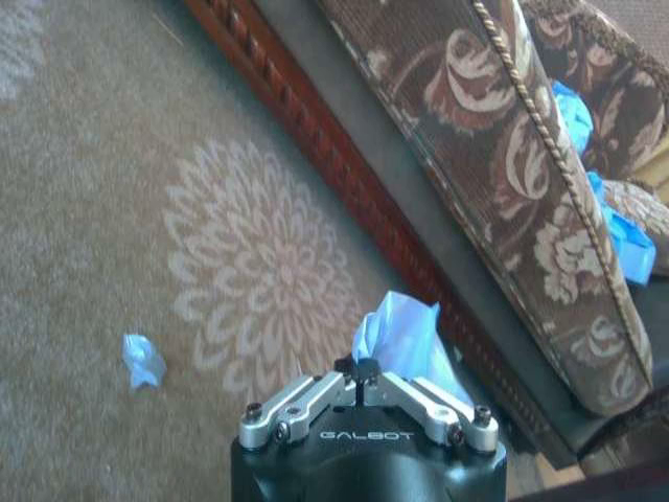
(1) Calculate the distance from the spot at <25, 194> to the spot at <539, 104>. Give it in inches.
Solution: 27.3 in
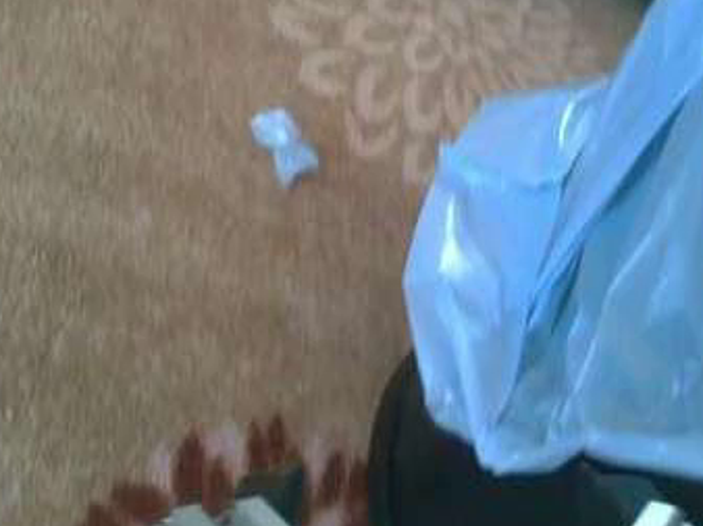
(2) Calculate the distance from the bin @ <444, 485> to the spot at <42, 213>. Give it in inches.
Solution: 9.5 in
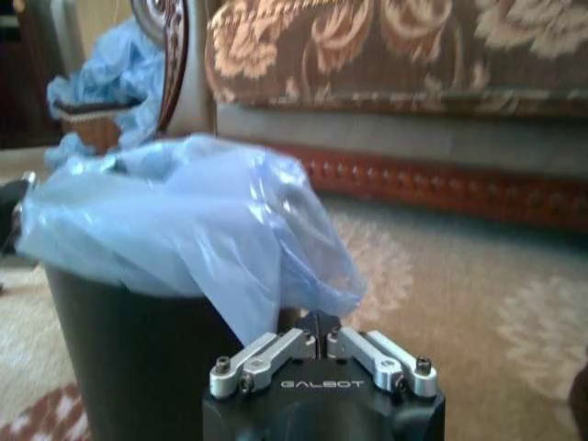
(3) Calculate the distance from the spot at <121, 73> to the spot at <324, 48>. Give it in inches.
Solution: 43.2 in
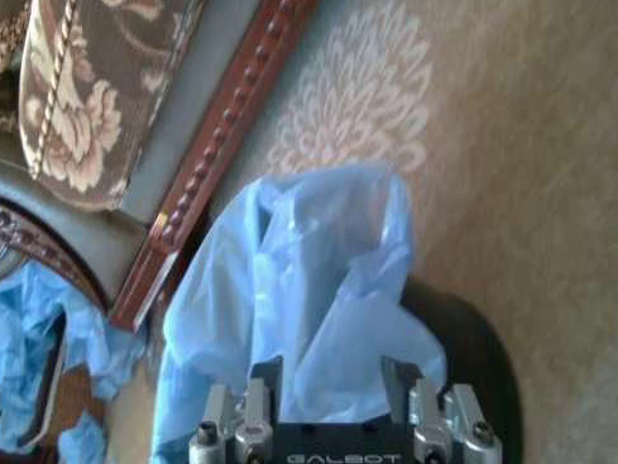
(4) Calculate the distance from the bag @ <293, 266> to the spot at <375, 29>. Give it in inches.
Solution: 21.1 in
